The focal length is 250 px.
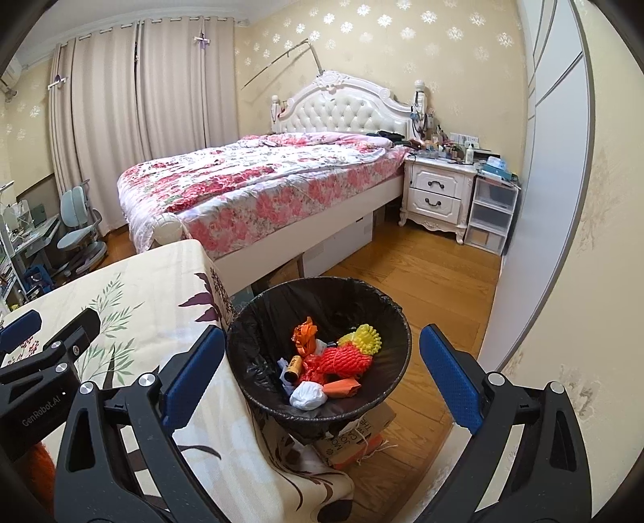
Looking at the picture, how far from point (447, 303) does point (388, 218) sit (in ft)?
3.350

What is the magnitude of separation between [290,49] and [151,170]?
2.116 metres

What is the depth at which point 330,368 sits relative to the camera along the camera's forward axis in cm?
35.9

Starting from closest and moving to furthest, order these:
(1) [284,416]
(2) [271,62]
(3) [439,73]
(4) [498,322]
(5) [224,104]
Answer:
(1) [284,416] → (4) [498,322] → (3) [439,73] → (2) [271,62] → (5) [224,104]

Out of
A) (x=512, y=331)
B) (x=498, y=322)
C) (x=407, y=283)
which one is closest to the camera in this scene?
(x=512, y=331)

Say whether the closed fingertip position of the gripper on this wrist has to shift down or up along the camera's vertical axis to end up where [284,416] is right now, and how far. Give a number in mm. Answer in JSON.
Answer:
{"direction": "down", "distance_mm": 139}

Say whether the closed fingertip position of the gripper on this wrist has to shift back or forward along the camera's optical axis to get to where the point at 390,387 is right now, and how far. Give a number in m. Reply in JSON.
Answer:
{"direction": "forward", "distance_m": 0.134}

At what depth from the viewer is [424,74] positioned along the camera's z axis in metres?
1.547

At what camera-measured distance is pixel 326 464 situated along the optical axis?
0.468m

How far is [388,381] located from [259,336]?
219mm

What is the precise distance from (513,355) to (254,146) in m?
2.324

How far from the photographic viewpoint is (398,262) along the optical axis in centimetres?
149.0

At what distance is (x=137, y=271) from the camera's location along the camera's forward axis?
0.375 meters

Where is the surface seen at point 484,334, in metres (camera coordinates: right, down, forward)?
(0.751, 0.349, 0.940)

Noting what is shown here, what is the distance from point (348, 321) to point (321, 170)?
83.1 centimetres

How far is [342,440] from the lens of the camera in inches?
16.52

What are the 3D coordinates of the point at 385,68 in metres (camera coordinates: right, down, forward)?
(0.569, -1.734, 1.715)

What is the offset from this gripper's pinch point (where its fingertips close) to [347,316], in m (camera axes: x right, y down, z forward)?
(0.045, 0.072, 0.337)

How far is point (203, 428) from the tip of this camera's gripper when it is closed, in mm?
164

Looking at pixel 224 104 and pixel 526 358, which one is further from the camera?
pixel 224 104

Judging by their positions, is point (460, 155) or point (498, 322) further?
point (460, 155)

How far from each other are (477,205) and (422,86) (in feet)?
3.563

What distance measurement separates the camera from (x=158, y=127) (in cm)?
210.7

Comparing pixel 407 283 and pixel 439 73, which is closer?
pixel 407 283

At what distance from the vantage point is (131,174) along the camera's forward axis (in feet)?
4.657

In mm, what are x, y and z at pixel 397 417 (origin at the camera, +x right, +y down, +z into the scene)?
(252, 538, 697)

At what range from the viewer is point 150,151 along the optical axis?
7.063 feet
